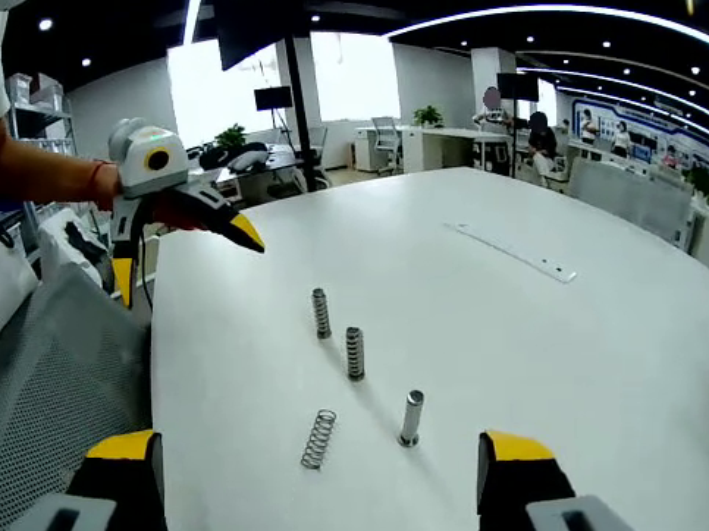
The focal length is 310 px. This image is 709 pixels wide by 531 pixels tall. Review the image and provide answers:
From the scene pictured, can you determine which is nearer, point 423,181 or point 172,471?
point 172,471

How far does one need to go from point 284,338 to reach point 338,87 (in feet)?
17.18

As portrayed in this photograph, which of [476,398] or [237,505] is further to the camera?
[476,398]

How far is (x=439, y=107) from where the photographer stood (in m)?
5.46

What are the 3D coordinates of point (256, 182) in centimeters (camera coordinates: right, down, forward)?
(-94.0, -82.6, 284.7)

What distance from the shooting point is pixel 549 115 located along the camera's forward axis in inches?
206.21

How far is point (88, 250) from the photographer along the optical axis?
949 mm

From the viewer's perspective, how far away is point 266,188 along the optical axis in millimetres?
2799

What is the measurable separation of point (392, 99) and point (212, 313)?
5.65m

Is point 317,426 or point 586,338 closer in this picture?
point 317,426

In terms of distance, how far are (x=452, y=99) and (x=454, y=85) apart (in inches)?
12.29

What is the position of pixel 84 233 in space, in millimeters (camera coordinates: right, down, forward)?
(-1166, -174, 970)

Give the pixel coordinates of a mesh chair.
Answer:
(40,399)

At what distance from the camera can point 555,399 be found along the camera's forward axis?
23.2cm

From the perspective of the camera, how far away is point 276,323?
0.37 m

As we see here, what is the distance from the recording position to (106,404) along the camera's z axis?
0.22 metres

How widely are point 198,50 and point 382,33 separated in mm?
3059

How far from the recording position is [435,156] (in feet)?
12.57
